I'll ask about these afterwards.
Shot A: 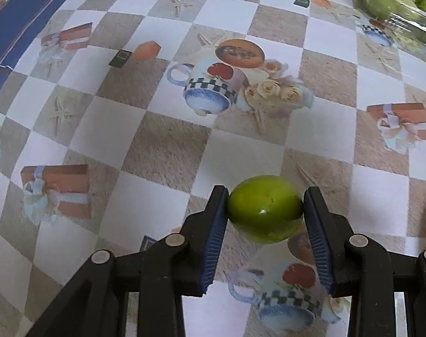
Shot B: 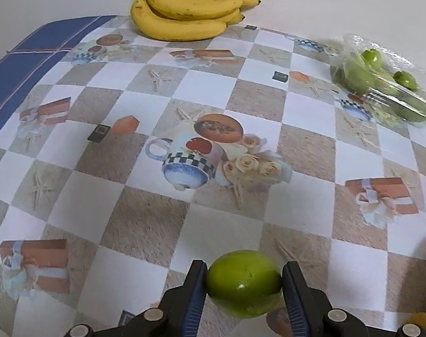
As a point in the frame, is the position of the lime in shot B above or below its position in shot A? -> Below
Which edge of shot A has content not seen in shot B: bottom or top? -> Bottom
